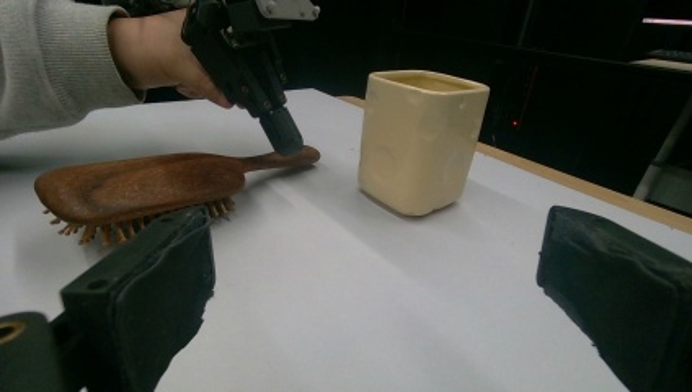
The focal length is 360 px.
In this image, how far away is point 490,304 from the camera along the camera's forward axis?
8.80 inches

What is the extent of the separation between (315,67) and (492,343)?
1368mm

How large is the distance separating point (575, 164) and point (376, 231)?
5.032 feet

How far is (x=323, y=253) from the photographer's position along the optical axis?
0.847ft

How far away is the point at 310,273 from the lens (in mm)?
239

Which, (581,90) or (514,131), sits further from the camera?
(514,131)

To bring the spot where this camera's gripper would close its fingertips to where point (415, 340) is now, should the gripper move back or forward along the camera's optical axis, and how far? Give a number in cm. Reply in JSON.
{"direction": "forward", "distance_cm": 8.3}

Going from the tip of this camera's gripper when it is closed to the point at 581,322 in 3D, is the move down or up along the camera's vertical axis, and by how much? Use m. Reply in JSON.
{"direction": "down", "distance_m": 0.020}

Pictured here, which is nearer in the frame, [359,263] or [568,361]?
[568,361]

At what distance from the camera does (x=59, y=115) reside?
0.294m

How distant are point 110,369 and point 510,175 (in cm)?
42.6

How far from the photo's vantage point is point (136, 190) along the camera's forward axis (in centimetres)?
23.1

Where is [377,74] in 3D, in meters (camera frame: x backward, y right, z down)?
(-0.305, 0.029, -0.106)

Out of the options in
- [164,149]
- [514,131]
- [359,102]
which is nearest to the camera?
[164,149]

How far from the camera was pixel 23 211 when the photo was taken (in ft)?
0.912

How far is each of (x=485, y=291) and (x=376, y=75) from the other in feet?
0.632

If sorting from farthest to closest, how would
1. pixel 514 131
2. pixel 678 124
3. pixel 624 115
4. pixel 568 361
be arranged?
pixel 514 131, pixel 624 115, pixel 678 124, pixel 568 361

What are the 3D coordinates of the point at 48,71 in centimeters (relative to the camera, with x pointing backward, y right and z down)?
(-27.4, -23.1, -9.8)

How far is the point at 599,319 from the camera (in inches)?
2.88

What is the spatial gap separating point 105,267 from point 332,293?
0.171 metres

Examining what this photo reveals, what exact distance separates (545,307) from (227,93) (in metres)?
0.274

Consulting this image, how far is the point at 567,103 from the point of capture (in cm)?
154.1

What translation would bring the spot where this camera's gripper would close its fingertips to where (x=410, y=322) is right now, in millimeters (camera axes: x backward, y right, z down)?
(-95, 30, 65)

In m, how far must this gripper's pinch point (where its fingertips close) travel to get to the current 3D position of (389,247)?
0.163

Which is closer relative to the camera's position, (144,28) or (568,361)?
(568,361)

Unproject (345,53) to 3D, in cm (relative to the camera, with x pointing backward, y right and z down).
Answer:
(-147.5, 0.3, -60.1)

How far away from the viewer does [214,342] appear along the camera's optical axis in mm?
187
